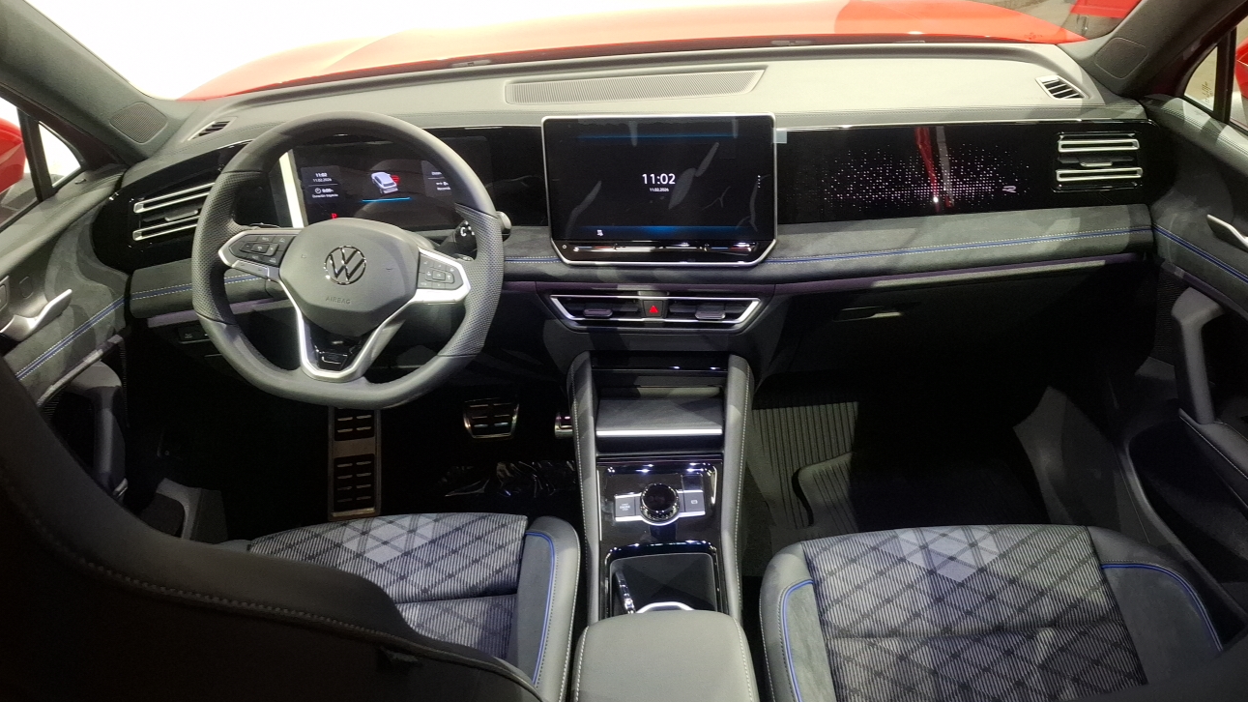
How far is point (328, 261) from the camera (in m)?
1.082
